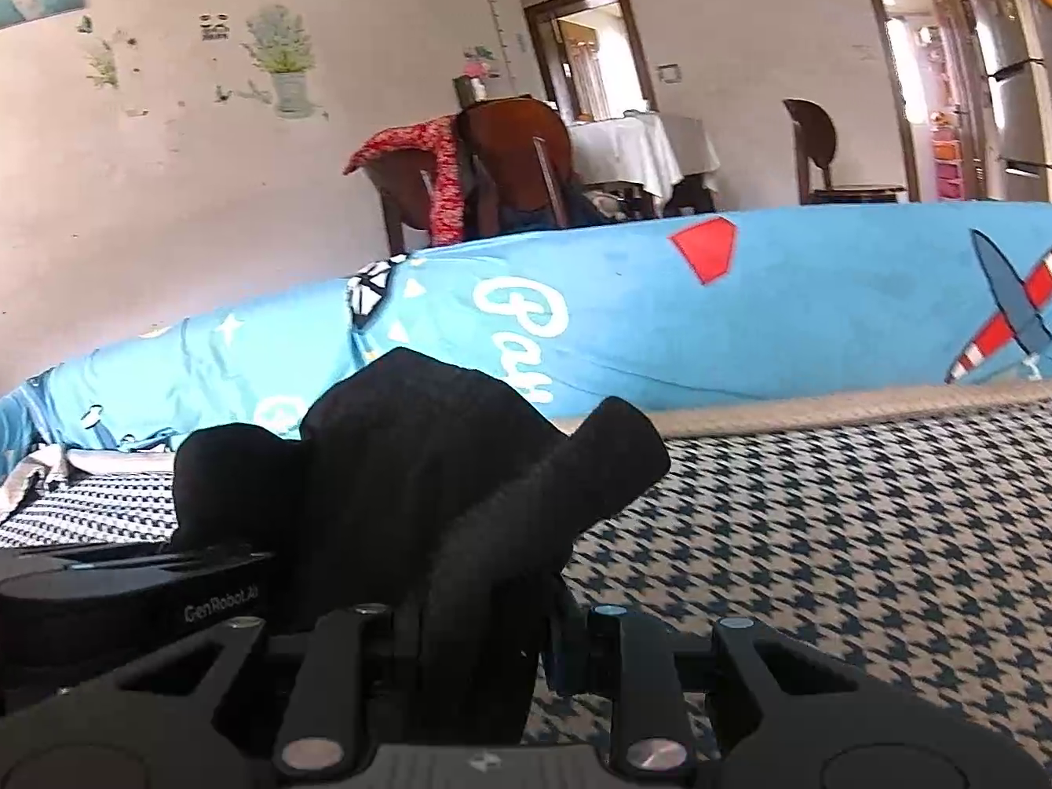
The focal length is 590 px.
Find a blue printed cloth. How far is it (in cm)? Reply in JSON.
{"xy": [784, 301], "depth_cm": 44.6}
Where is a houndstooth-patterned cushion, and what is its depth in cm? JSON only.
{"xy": [937, 553], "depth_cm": 26.6}
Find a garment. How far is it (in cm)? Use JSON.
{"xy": [436, 135], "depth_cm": 154.1}
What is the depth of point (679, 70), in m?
3.368
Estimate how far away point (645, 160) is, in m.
1.758
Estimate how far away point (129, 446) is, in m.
0.756
